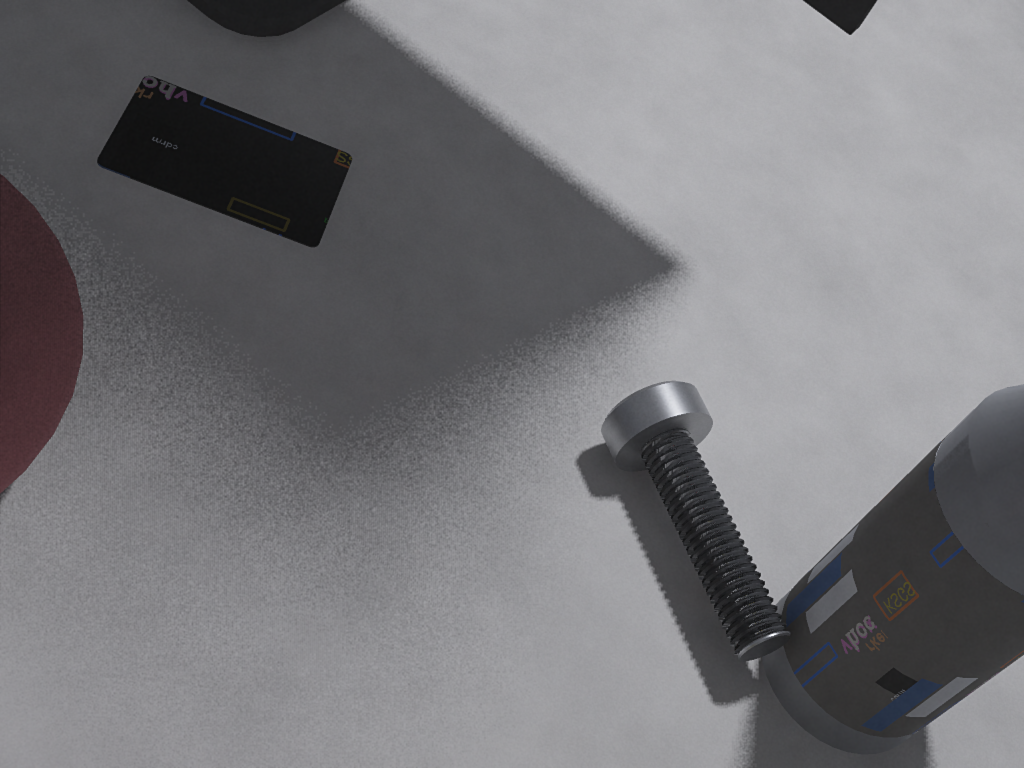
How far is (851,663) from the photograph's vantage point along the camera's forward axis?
462 millimetres

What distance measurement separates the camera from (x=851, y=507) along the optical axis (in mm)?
559

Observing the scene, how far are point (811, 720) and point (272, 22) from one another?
344mm

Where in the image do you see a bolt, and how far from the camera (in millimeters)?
(695, 507), 498 millimeters

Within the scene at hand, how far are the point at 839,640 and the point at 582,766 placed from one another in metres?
0.09

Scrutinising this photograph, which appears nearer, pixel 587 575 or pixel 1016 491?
pixel 1016 491

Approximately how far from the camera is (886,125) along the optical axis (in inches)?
28.06

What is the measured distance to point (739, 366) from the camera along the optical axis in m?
0.58

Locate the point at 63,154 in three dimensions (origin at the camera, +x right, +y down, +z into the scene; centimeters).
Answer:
(-16.3, -8.3, 53.0)

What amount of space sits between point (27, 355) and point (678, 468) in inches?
8.61

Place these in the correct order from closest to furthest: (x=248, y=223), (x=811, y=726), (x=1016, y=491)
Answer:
(x=1016, y=491) < (x=811, y=726) < (x=248, y=223)

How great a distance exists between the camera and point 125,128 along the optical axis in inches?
21.51

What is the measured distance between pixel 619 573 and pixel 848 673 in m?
0.09

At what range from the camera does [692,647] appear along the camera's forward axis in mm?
497

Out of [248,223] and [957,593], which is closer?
[957,593]

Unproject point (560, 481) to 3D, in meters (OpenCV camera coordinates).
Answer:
(0.017, 0.035, 0.519)

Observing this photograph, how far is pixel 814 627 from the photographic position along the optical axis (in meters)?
0.47

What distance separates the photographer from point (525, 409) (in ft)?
1.75
